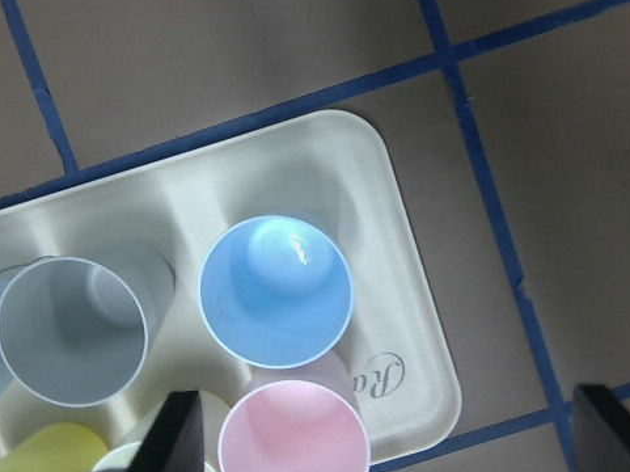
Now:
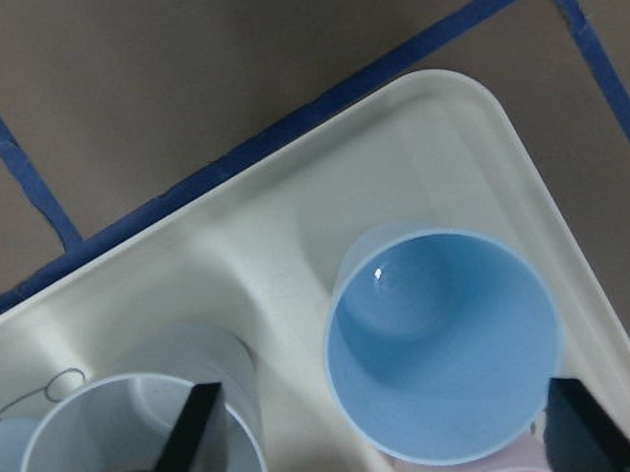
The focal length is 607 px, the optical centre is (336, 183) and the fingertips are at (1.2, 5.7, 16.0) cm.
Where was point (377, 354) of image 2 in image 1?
[257, 296]
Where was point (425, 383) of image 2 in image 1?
[276, 321]
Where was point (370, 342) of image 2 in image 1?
[255, 287]
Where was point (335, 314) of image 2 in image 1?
[217, 256]
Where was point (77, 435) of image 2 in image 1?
[41, 296]
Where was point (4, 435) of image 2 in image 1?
out of view
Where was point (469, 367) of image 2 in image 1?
[309, 318]
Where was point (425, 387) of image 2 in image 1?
[274, 323]
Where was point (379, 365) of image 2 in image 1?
[252, 301]
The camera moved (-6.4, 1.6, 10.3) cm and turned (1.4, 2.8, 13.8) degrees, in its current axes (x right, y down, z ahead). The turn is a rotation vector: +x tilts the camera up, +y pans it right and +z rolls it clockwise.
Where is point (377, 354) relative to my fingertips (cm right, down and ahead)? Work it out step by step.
Match in image 1: (257, 296)
Lens distortion: small
Without the rotation = (257, 296) rotated by (-1.4, -2.8, -13.8) degrees = (258, 331)
Parallax in x = 258 - 377 = -119 px
Pixels from centre = 258 - 336 = -78 px
Depth = (focal length * move right - pixels from centre * move ahead) / parallax = (607 * (-6.4) - (-78) * 10.3) / (-119) = (-3884.8 - (-803.4)) / (-119) = -3081.4 / (-119) = 25.9 cm
Right of the camera = (x - centre x) * depth / focal length = (377 - 336) * 25.9 / 607 = 1.7 cm
Down from the camera = (y - centre y) * depth / focal length = (354 - 183) * 25.9 / 607 = 7.3 cm
Offset = (right, down, depth) - fingertips = (1.7, 7.3, 25.9) - (1.2, 5.7, 16.0) = (0.5, 1.6, 9.9) cm
Would the fingertips close on that exact spot? no
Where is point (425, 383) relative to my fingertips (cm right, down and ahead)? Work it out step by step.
Match in image 1: (276, 321)
Lens distortion: small
Without the rotation = (276, 321) rotated by (-1.4, -2.8, -13.8) degrees = (283, 351)
Parallax in x = 283 - 425 = -142 px
Pixels from centre = 283 - 336 = -53 px
Depth = (focal length * move right - pixels from centre * move ahead) / parallax = (607 * (-6.4) - (-53) * 10.3) / (-142) = (-3884.8 - (-545.9)) / (-142) = -3338.9 / (-142) = 23.5 cm
Right of the camera = (x - centre x) * depth / focal length = (425 - 336) * 23.5 / 607 = 3.4 cm
Down from the camera = (y - centre y) * depth / focal length = (383 - 183) * 23.5 / 607 = 7.7 cm
Offset = (right, down, depth) - fingertips = (3.4, 7.7, 23.5) - (1.2, 5.7, 16.0) = (2.2, 2.0, 7.5) cm
Would the fingertips close on that exact spot? no
